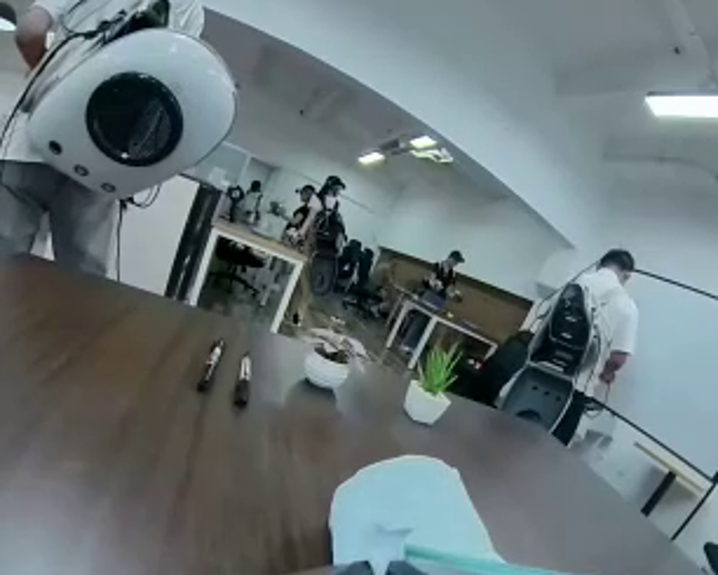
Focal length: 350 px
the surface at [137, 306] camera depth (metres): 0.5
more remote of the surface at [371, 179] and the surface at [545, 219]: surface at [371, 179]
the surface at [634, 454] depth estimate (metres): 2.2
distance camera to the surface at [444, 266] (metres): 4.6
